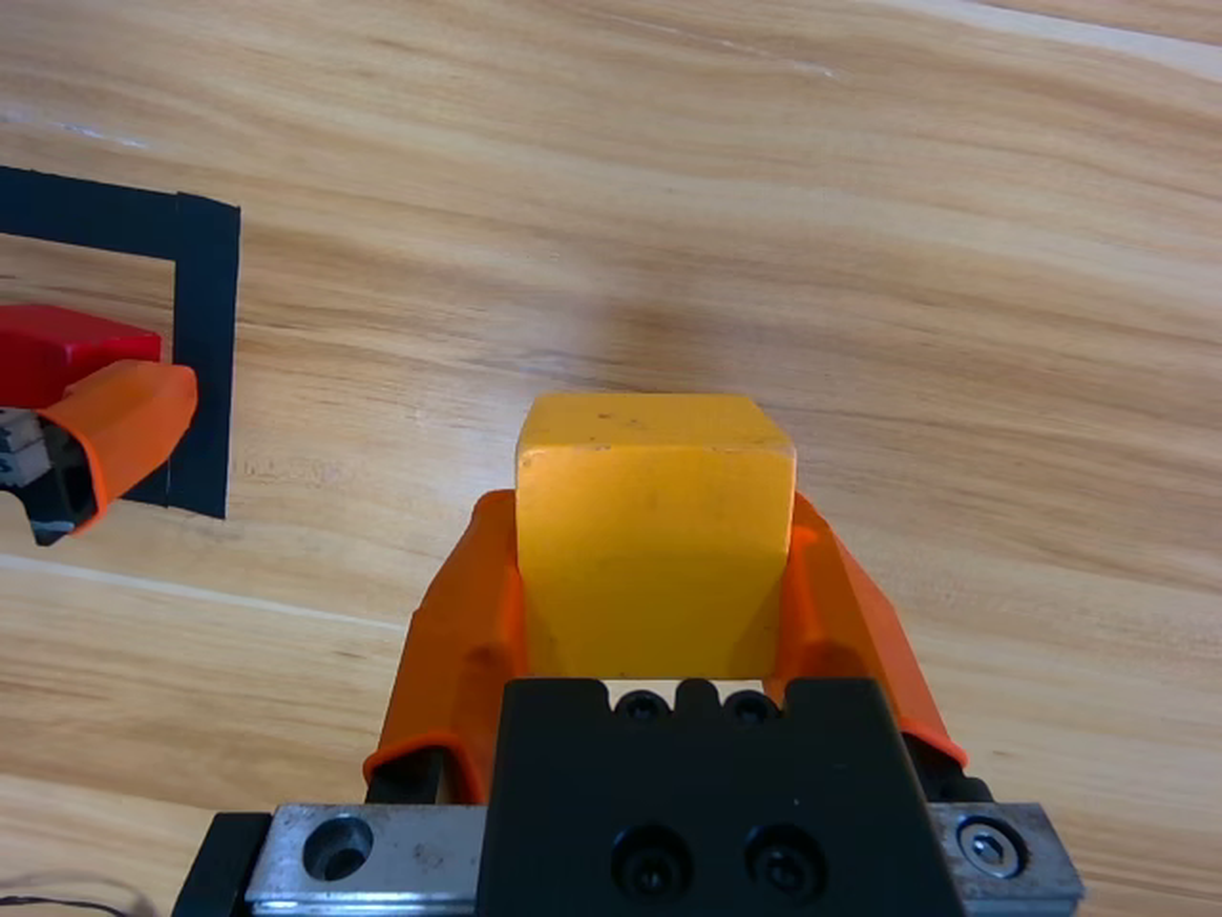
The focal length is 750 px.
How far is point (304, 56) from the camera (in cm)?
21.6
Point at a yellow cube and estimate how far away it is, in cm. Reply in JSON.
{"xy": [655, 497], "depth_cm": 11.2}
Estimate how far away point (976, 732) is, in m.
0.266
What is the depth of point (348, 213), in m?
0.227
